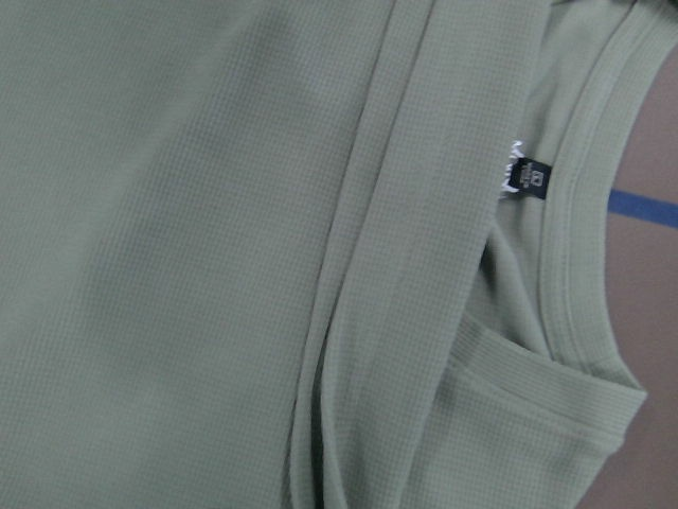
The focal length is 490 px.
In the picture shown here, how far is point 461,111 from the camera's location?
0.649ft

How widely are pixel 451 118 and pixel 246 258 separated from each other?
0.100 metres

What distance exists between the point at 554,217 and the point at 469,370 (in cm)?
7.0

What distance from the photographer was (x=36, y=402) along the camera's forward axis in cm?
19.3

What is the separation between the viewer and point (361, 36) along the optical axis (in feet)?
0.657

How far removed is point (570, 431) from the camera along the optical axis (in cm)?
18.7

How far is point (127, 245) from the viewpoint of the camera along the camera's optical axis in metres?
0.196

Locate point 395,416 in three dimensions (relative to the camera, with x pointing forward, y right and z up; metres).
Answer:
(0.189, 0.021, -0.063)

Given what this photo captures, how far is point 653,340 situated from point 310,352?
0.137m

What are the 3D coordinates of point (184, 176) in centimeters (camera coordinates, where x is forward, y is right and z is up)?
(19.7, -6.3, 3.1)

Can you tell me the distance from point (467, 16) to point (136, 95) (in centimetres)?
14.0

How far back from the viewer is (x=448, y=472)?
0.629ft

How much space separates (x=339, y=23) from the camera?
20.0cm

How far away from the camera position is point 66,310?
0.637 feet

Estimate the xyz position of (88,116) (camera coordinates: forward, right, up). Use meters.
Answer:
(0.201, -0.103, 0.056)

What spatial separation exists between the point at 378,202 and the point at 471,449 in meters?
0.104

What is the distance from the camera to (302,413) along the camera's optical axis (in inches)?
7.48
